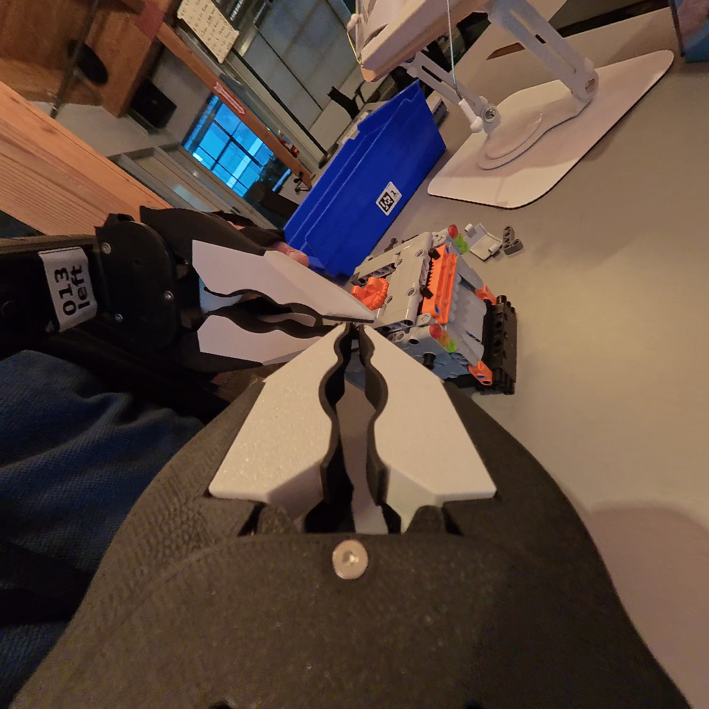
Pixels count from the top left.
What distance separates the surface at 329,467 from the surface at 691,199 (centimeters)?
28.0 cm

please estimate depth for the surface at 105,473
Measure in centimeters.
20.5 cm

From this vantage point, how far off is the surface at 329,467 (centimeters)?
7.1 cm

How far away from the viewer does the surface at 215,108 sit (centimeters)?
493.8 cm

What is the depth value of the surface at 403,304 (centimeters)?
17.5 cm

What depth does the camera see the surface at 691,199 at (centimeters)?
18.9 cm

